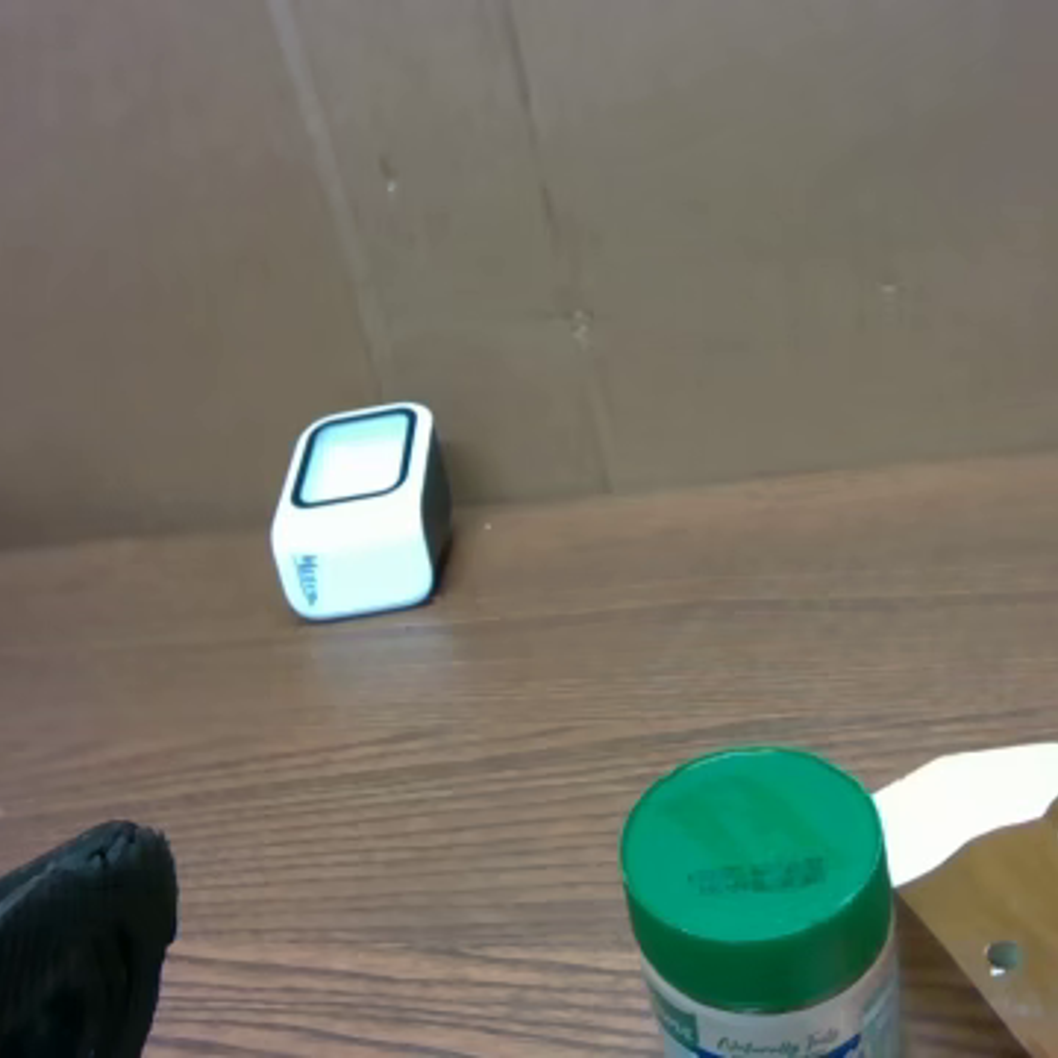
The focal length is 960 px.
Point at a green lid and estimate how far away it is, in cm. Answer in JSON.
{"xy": [762, 906], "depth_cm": 21.4}
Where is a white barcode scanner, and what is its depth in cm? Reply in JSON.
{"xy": [362, 512], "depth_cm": 54.2}
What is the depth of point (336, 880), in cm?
36.8
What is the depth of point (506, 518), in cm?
64.9
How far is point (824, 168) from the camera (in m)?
0.537
